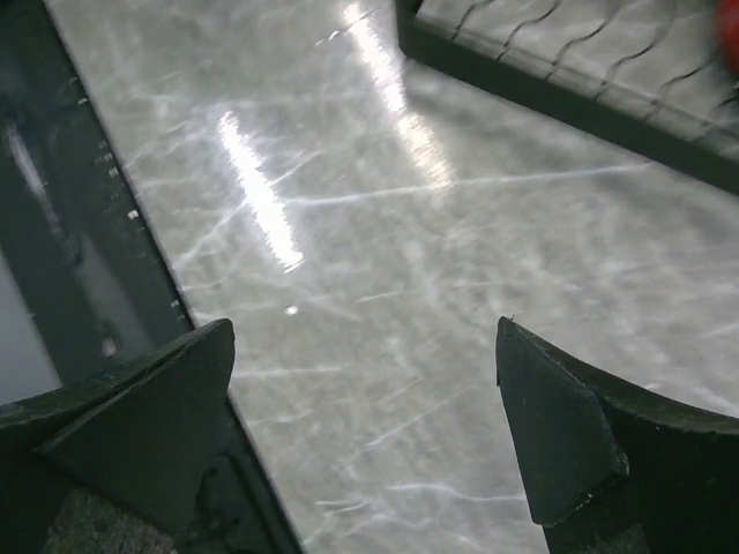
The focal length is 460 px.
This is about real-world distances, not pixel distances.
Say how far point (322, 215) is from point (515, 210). roughly 14.2 cm
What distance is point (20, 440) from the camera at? Roughly 6.2 cm.
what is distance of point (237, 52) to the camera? I'd say 35.3 cm.
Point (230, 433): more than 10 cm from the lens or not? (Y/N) Y
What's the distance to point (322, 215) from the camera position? It's roughly 34.2 cm from the lens.
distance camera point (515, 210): 32.7 cm, roughly.
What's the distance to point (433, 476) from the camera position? Depth: 32.8 cm.
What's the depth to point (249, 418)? Roughly 34.3 cm.
